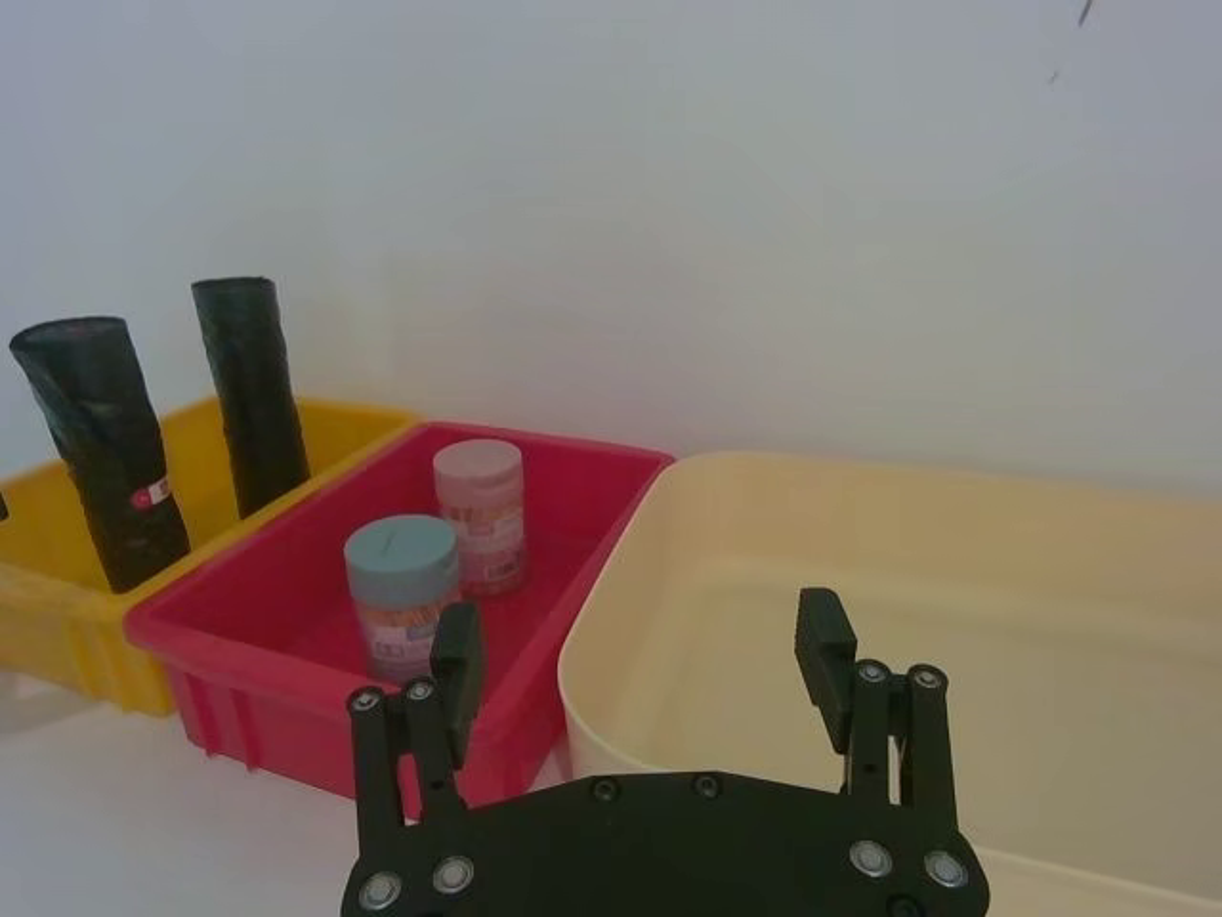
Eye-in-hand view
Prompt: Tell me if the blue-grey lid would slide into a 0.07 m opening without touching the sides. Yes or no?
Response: Yes

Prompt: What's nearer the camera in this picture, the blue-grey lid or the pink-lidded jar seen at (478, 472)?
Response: The blue-grey lid

